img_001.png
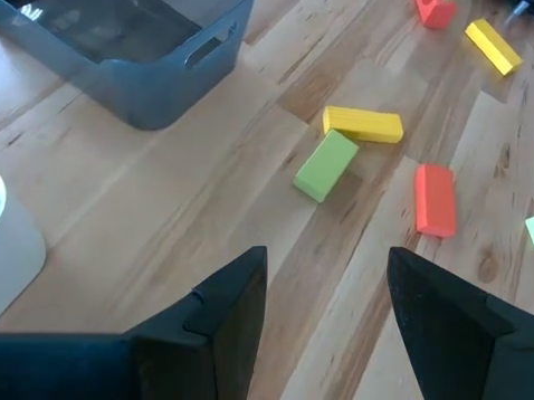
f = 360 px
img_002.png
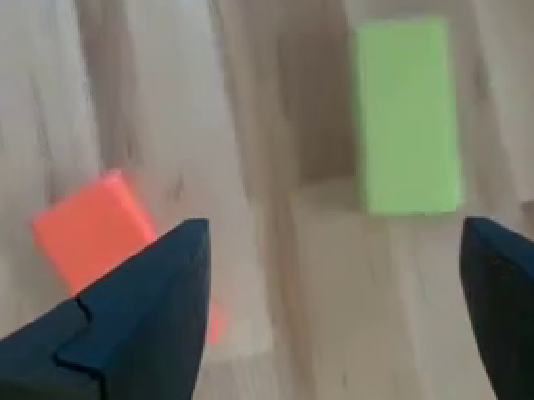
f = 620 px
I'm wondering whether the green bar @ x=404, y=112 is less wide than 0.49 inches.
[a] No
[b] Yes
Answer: [a]
